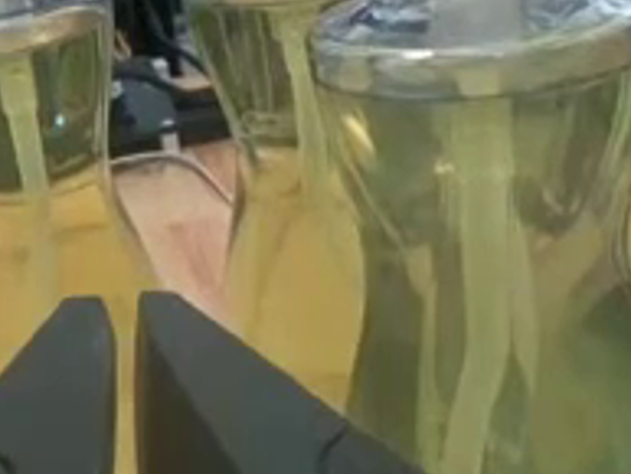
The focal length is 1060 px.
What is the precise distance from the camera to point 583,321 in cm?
21.8

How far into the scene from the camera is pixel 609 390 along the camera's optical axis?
22.7cm

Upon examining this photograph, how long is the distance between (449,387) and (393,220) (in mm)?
35

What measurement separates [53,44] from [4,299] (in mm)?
80

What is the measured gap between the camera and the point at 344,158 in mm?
213

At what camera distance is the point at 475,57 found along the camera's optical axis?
18.7 centimetres

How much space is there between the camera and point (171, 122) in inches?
29.76

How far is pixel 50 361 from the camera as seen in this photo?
85 millimetres

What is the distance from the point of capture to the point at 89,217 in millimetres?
300

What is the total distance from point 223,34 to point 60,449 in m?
0.220

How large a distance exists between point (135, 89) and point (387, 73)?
60.9 cm

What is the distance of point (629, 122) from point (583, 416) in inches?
2.29

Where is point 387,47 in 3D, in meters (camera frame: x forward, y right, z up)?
(0.194, 0.012, 0.033)

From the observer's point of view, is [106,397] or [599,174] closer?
[106,397]

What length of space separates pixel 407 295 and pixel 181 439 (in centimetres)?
14.1

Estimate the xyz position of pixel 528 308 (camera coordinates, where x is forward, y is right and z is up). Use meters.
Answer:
(0.211, 0.037, -0.013)

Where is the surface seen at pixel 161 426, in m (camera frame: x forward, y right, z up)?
(0.089, -0.013, -0.016)

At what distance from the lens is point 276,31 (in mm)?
272

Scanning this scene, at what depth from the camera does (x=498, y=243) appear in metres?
0.204
